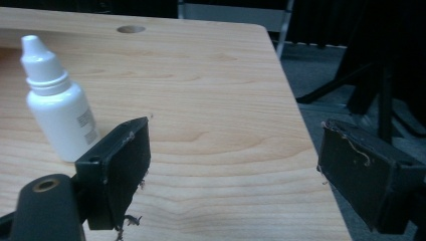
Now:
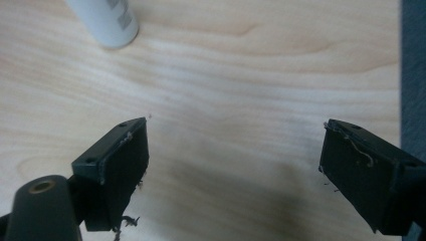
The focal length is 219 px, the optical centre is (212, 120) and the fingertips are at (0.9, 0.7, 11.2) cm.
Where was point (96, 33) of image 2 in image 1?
[62, 150]
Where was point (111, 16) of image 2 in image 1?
[80, 132]
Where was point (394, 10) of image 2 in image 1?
[297, 115]
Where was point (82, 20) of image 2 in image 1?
[50, 141]
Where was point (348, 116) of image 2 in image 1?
[292, 192]
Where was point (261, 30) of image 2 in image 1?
[208, 136]
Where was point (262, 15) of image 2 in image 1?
[206, 125]
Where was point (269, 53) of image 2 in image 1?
[217, 152]
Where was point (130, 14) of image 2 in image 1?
[96, 132]
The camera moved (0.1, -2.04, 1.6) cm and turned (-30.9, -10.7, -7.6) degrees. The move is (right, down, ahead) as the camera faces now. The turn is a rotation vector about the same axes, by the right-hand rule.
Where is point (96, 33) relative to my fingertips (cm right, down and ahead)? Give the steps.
Same point in image 1: (62, 150)
Lens distortion: small
Without the rotation = (62, 150) rotated by (30.9, 10.7, 7.6) degrees = (111, 12)
Shift in y = 12 - 33 = -21 px
Pixels from centre = 12 - 120 = -108 px
Depth = (focal length * move down - pixels from centre * move ahead) / shift = (219 * (-2.04) - (-108) * 1.6) / (-21) = (-446.76 - (-172.8)) / (-21) = -273.96 / (-21) = 13.0 cm
Right of the camera = (x - centre x) * depth / focal length = (96 - 212) * 13.0 / 219 = -6.9 cm
Down from the camera = (y - centre y) * depth / focal length = (33 - 120) * 13.0 / 219 = -5.2 cm
From the fingertips = (right, down, depth) - fingertips = (-6.9, -5.2, 13.0) - (0.9, 0.7, 11.2) = (-7.8, -5.9, 1.8) cm
Is that point where the fingertips would close? no
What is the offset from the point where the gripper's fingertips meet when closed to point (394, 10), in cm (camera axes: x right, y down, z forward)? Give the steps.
Same point in image 1: (297, 115)
Lens distortion: small
Without the rotation = (297, 115) rotated by (30.9, 10.7, 7.6) degrees = (379, -7)
Shift in y = -7 - 10 = -17 px
Pixels from centre = -7 - 120 = -127 px
Depth = (focal length * move down - pixels from centre * move ahead) / shift = (219 * (-2.04) - (-127) * 1.6) / (-17) = (-446.76 - (-203.2)) / (-17) = -243.56 / (-17) = 14.3 cm
Right of the camera = (x - centre x) * depth / focal length = (394 - 212) * 14.3 / 219 = 11.9 cm
Down from the camera = (y - centre y) * depth / focal length = (10 - 120) * 14.3 / 219 = -7.2 cm
From the fingertips = (right, down, depth) - fingertips = (11.9, -7.2, 14.3) - (0.9, 0.7, 11.2) = (11.0, -7.9, 3.1) cm
Is that point where the fingertips would close? no
